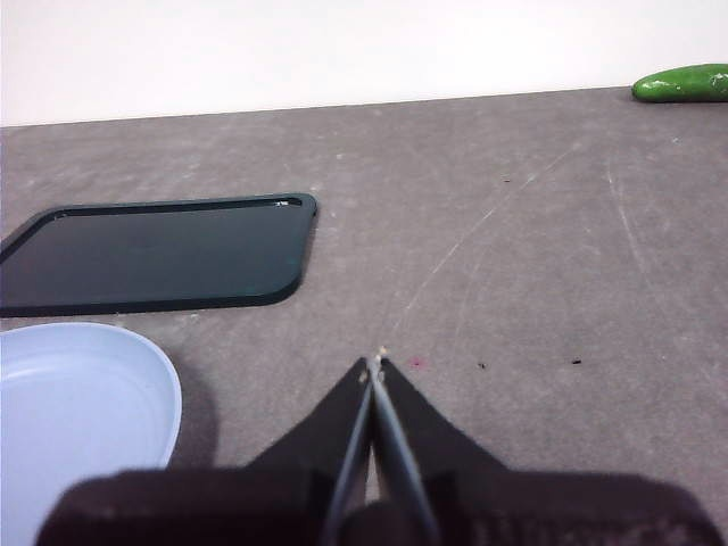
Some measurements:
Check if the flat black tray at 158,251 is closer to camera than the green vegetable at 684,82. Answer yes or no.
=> Yes.
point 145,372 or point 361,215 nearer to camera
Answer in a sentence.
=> Comparing point 145,372 with point 361,215, the nearer to the camera is point 145,372.
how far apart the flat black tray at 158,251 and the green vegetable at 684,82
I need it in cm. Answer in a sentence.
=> The distance separating the flat black tray at 158,251 and the green vegetable at 684,82 is roughly 62.0 cm.
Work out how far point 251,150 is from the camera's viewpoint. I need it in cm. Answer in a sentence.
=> The camera is separated from point 251,150 by 60.6 cm.
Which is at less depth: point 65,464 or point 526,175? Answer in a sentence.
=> Depth-wise, of point 65,464 and point 526,175, the nearer is point 65,464.
